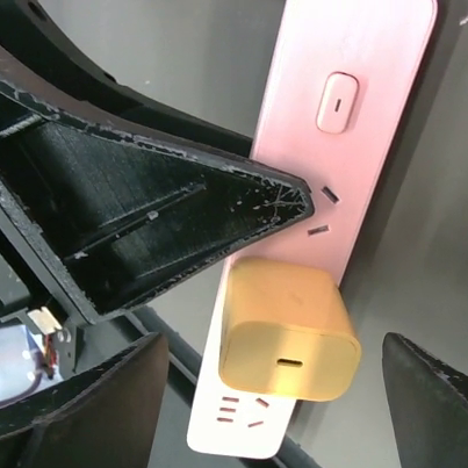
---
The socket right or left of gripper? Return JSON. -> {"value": "right"}
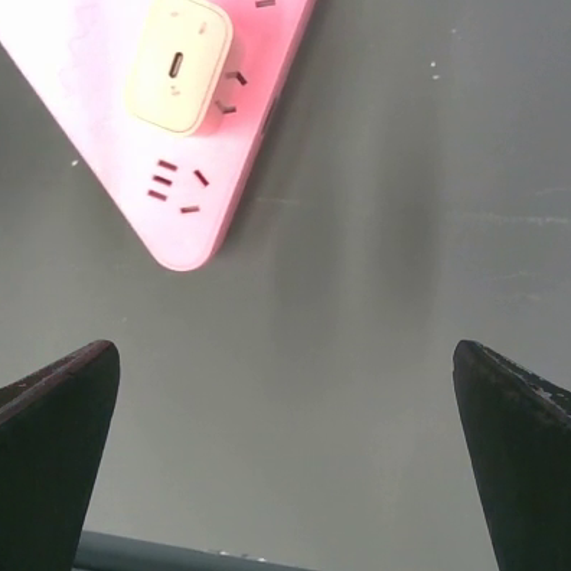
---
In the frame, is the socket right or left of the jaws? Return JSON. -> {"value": "left"}
